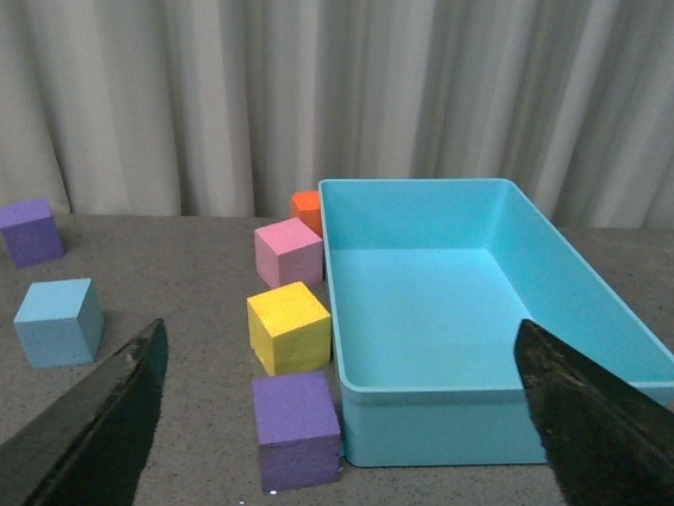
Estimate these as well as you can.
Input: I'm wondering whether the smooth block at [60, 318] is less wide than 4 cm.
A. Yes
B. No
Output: B
